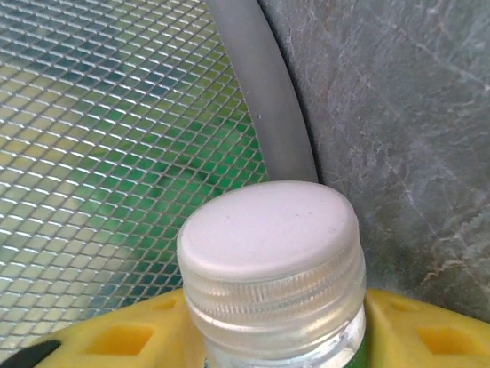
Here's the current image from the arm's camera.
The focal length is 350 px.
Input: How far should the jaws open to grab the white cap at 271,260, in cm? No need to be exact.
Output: 4 cm
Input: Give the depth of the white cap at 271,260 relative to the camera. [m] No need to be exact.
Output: 0.07 m
